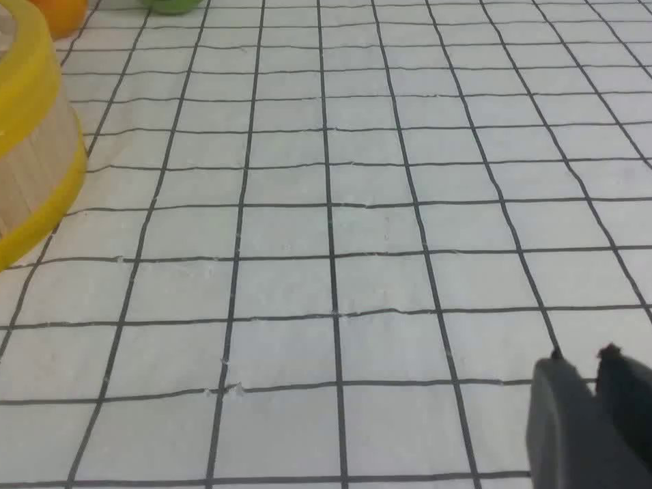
1. Please tell me the depth of the point at <597, 34> as seen from the camera. Answer in cm.
49 centimetres
2. Please tell me the depth of the point at <557, 283> as seen from the camera. Answer in cm.
29 centimetres
3. Please tell me the depth of the point at <250, 205> as seen from the camera. Answer in cm.
34 centimetres
4. Please tell me the depth of the point at <549, 90> as seen from the camera. Answer in cm.
43 centimetres
5. Please tell me the depth of the point at <66, 174> as seen from the camera. Answer in cm.
33 centimetres
6. Please tell me the depth of the point at <349, 149> as seen from the camera. Answer in cm.
38 centimetres
